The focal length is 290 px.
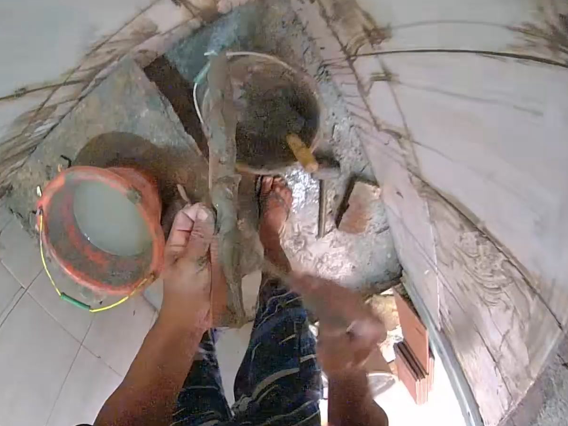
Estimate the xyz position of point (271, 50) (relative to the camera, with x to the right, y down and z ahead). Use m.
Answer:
(-0.017, -0.473, 0.756)

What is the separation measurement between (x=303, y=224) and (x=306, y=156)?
16.52 inches

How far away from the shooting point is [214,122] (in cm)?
34.1

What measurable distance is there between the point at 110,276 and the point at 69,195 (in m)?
0.210

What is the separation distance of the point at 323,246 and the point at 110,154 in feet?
2.571

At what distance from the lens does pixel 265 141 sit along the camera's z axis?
2.487ft

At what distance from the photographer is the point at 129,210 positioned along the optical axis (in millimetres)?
560

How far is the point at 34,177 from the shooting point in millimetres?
572

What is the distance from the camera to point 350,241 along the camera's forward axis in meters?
1.072

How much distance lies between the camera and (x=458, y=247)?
18.56 inches

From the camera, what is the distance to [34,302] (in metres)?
0.568

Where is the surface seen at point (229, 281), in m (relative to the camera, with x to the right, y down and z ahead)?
(-0.053, 0.068, 0.278)

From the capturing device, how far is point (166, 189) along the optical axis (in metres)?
0.618

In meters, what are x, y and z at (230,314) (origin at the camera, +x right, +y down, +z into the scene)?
(-0.051, 0.101, 0.274)

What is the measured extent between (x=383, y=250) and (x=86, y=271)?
0.992 metres

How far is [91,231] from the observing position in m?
0.549
